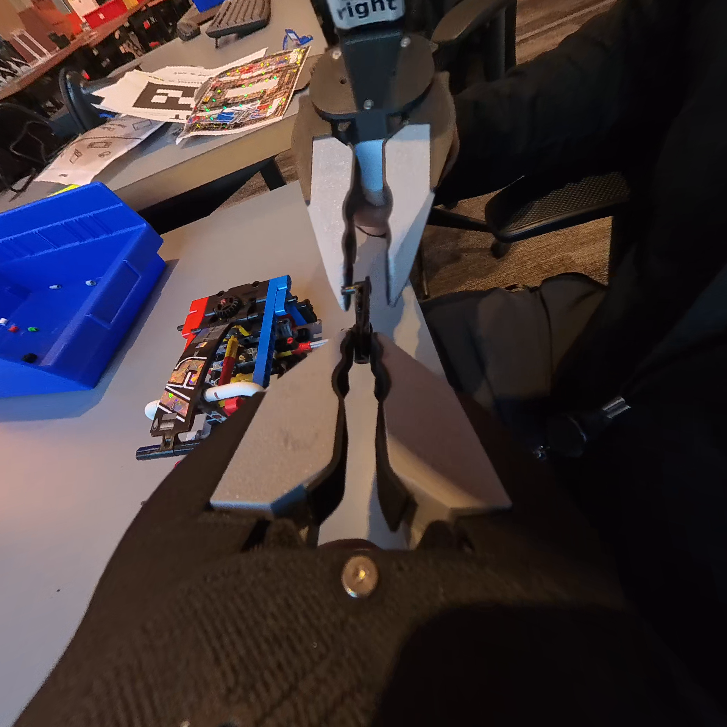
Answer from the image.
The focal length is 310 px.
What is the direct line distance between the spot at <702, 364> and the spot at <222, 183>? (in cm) Estimated: 53.5cm.
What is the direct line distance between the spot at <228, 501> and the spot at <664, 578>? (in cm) Estimated: 22.0cm.
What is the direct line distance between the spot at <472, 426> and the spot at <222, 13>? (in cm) Estimated: 125.1cm.
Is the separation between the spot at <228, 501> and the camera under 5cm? no
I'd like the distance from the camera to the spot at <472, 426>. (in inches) I'd estimate 3.3in.
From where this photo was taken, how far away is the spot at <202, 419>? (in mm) Depth: 252mm.
